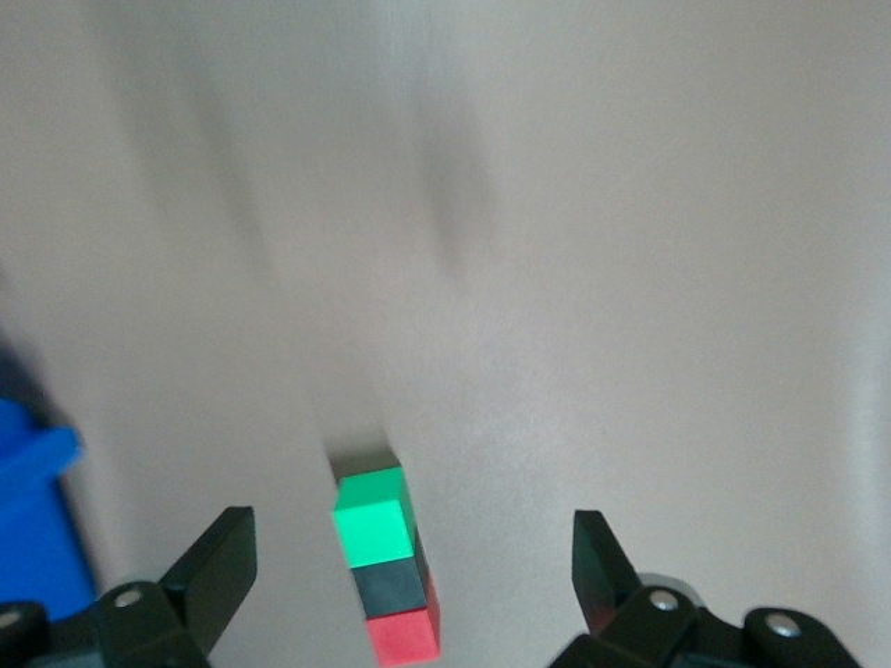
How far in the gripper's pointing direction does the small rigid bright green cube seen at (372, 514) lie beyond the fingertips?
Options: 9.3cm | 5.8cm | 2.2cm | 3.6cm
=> 9.3cm
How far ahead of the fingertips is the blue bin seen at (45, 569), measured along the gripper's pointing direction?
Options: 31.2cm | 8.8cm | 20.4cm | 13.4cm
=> 8.8cm
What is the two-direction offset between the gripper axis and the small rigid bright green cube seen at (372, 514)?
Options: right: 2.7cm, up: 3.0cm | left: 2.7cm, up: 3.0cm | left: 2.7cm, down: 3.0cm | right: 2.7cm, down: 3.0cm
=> left: 2.7cm, down: 3.0cm
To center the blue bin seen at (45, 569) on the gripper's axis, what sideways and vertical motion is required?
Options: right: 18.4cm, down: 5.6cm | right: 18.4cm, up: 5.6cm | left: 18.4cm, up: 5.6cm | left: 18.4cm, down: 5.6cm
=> left: 18.4cm, down: 5.6cm
